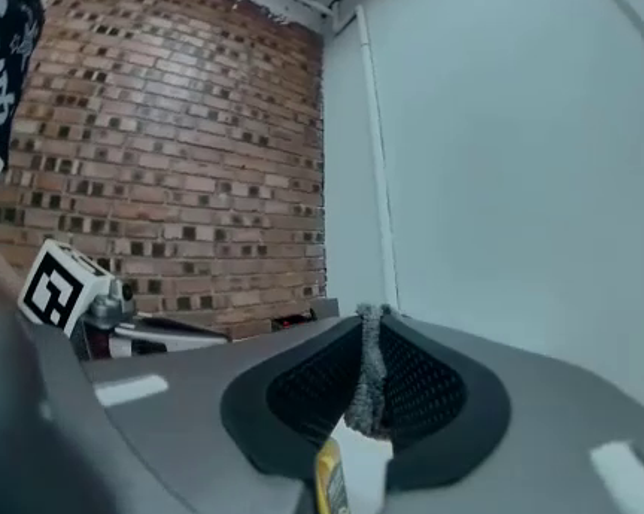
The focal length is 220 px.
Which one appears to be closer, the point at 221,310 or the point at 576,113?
the point at 576,113

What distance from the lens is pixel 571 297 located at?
289 millimetres

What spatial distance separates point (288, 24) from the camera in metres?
0.88

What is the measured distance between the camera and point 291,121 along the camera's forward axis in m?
0.94

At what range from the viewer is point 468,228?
480 mm

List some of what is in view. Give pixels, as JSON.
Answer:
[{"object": "cloth", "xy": [373, 388]}]

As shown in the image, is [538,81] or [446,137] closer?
[538,81]

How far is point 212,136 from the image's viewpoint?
0.77 metres

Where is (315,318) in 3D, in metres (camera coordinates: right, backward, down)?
(-0.020, -0.610, 0.161)

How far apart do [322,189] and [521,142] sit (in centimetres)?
83.3

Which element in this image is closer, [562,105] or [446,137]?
[562,105]

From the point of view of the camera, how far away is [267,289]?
90.2cm

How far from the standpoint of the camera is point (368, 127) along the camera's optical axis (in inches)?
29.48

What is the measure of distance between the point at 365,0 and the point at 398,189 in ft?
3.70

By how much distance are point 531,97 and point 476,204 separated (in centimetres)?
30.2

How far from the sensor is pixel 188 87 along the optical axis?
690 mm

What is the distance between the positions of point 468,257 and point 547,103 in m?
0.42

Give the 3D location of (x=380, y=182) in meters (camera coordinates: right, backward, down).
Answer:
(0.194, -0.708, -0.250)
